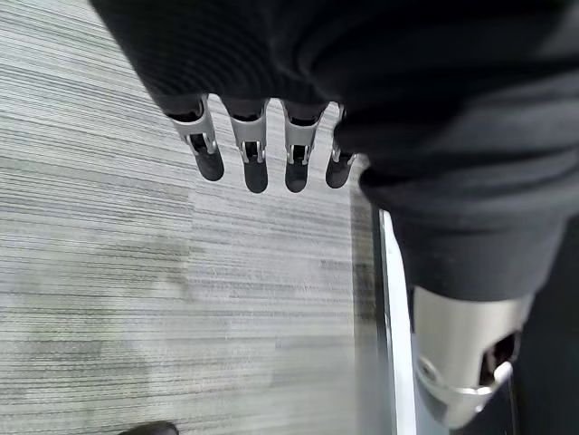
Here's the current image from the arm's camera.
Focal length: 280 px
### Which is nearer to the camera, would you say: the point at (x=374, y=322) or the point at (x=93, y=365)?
That would be the point at (x=93, y=365).

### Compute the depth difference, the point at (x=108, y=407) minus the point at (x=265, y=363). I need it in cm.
That's about -9.7 centimetres.

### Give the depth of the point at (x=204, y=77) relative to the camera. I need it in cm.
Estimated at 7.4 centimetres.

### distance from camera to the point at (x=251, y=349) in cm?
Somewhere near 50.8 centimetres.

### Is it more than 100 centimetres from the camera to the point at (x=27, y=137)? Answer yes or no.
No

